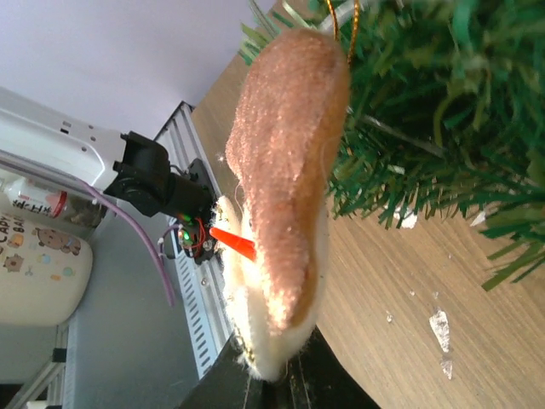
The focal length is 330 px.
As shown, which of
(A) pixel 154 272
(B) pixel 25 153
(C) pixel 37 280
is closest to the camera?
(B) pixel 25 153

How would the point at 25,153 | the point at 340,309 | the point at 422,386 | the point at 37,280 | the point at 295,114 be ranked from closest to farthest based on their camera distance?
the point at 295,114 → the point at 422,386 → the point at 340,309 → the point at 25,153 → the point at 37,280

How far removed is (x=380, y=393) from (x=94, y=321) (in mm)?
591

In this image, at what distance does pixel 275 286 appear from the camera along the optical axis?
0.185 feet

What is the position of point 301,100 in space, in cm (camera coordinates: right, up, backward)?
(0.5, 1.9, -6.0)

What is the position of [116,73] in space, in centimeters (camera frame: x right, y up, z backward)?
(-30.9, 25.9, -64.8)

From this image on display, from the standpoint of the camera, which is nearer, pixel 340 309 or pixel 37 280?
pixel 340 309

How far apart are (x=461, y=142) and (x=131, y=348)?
1.872ft

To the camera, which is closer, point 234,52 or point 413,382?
point 413,382

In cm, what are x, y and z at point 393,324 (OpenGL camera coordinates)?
(9.7, -9.5, -26.7)

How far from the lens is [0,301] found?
61.3 centimetres

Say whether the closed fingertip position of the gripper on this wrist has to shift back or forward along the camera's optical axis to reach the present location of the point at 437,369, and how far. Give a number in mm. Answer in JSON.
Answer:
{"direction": "forward", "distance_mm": 140}

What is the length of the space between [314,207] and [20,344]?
41.97 inches

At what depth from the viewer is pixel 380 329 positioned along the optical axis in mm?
273

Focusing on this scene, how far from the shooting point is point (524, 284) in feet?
0.718

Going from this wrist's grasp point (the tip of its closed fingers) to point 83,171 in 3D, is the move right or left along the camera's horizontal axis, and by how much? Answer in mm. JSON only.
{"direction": "left", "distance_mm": 226}

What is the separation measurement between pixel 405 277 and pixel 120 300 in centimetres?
52.5

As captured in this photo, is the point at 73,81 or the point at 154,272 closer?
the point at 154,272

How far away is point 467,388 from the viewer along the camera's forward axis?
0.220 meters

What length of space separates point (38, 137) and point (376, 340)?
1.280ft

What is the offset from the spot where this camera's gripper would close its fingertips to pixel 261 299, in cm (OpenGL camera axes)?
(-0.3, 1.6, 3.6)

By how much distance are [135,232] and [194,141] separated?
218 mm

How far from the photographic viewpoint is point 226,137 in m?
0.557

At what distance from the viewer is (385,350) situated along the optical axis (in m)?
0.265

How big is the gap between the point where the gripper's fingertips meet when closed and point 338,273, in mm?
233

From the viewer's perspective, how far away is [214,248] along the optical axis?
1.513 feet

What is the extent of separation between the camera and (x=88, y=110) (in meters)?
0.673
